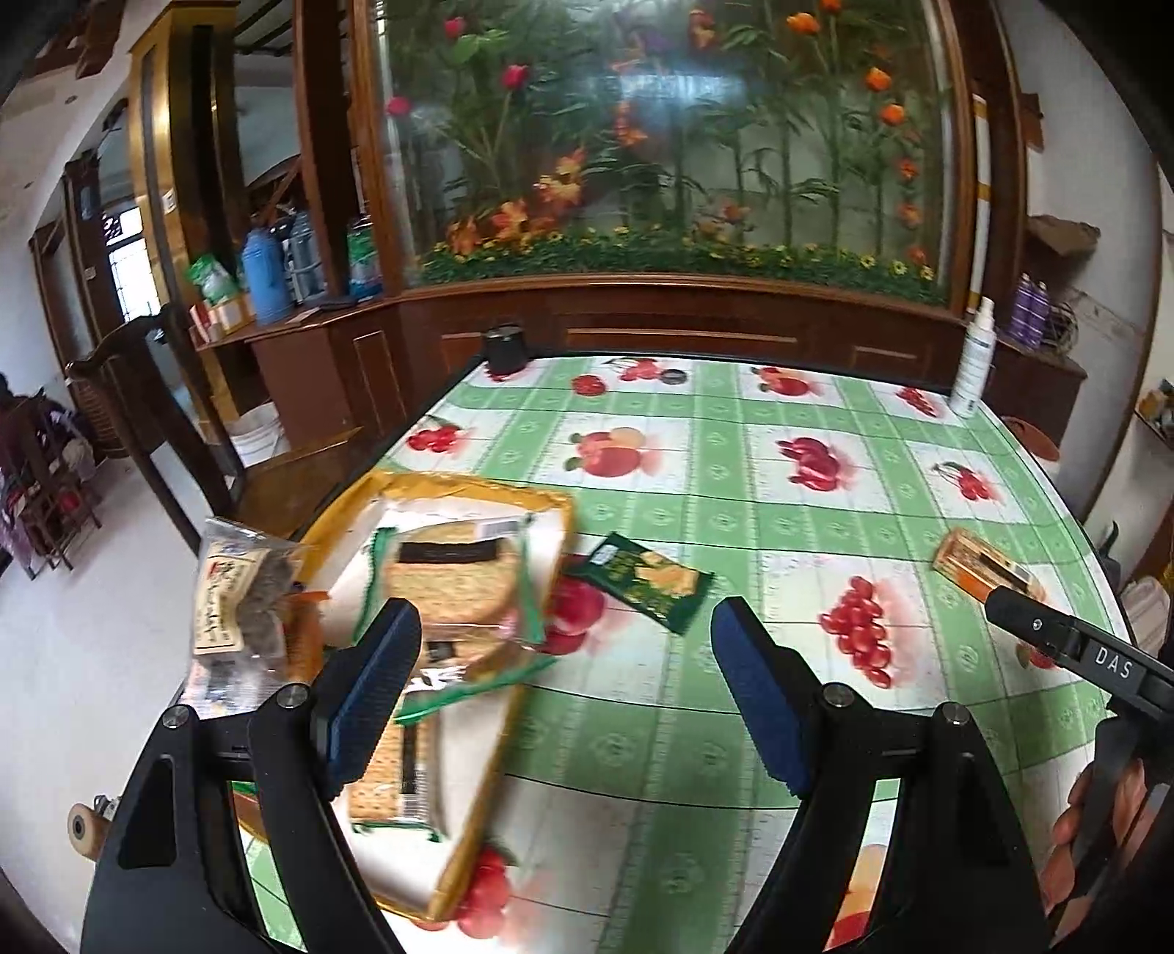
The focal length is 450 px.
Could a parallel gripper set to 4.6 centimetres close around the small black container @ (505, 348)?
no
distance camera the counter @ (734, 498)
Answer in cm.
approximately 36.4 centimetres
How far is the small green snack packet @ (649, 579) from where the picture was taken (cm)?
approximately 29.4 centimetres
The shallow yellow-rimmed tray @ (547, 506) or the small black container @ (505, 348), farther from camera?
the small black container
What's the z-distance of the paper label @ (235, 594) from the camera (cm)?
approximately 16.3 centimetres
